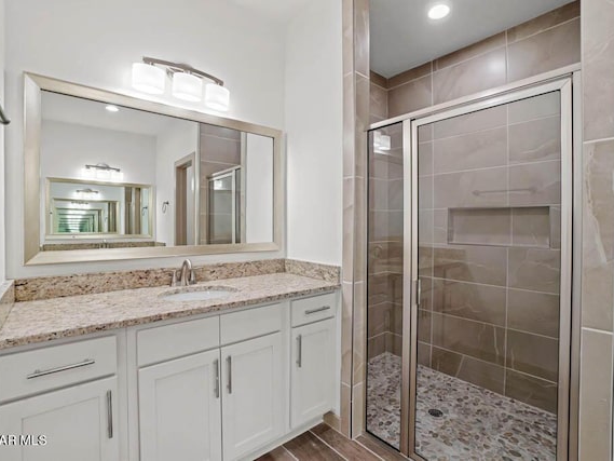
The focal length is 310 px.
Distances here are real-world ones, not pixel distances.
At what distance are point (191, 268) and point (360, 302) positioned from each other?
1.04 metres

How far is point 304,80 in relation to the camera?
7.11 ft

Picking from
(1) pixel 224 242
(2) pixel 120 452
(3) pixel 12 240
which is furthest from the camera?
(1) pixel 224 242

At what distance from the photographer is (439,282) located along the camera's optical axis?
5.73ft

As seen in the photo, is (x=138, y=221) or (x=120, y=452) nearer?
(x=120, y=452)

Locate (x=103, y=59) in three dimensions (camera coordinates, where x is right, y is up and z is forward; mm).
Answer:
(-1073, 898, 1660)

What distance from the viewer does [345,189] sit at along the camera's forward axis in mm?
1854

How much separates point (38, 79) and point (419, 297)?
2169mm

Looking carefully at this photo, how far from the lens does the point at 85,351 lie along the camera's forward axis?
1116 millimetres

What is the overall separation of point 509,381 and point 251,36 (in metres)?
2.73

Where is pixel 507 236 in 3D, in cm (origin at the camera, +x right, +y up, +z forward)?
(105, -3, 160)

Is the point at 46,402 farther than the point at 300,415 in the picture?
No

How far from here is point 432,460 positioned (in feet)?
5.21

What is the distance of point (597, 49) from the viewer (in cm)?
103

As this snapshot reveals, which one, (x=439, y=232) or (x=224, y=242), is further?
(x=224, y=242)

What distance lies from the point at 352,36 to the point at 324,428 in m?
2.36

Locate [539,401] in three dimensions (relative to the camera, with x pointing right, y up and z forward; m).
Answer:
(1.12, -0.82, 1.48)

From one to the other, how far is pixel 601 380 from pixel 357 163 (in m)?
1.39

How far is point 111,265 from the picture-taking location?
168 centimetres

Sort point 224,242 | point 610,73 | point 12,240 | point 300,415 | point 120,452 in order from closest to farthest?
1. point 610,73
2. point 120,452
3. point 12,240
4. point 300,415
5. point 224,242

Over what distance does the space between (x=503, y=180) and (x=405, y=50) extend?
158cm

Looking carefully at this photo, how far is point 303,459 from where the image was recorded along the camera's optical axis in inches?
64.5

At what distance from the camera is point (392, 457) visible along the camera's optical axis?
1.66 metres
